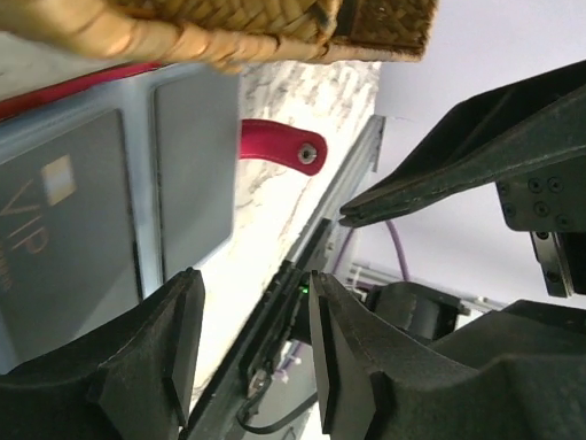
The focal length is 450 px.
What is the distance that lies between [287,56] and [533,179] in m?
0.13

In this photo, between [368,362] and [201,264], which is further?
[201,264]

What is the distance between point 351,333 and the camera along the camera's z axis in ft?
0.30

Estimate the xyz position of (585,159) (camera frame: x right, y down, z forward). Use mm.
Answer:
(103, -21, 162)

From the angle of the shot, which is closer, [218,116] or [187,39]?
[187,39]

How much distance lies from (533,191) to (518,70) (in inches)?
15.85

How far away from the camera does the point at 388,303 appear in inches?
15.46

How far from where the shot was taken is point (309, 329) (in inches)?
16.31

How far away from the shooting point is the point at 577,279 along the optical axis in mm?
195

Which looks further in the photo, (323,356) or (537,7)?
(537,7)

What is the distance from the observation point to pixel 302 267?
429mm

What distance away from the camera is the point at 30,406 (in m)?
0.05

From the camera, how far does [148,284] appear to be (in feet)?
0.55

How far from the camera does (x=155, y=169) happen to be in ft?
0.51

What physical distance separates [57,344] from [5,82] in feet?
0.24

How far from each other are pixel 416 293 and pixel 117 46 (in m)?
0.37

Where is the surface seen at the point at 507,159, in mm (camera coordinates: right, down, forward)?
(65, -18, 139)

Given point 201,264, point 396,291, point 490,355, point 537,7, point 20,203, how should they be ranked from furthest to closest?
point 537,7, point 396,291, point 201,264, point 490,355, point 20,203

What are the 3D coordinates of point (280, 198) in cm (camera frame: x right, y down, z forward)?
(-0.9, -1.6, 32.7)

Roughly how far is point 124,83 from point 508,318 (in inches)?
6.58

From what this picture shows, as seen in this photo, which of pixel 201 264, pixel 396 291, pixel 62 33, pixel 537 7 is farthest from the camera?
pixel 537 7

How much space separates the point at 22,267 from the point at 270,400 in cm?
41.2

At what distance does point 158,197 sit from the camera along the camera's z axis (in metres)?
0.16
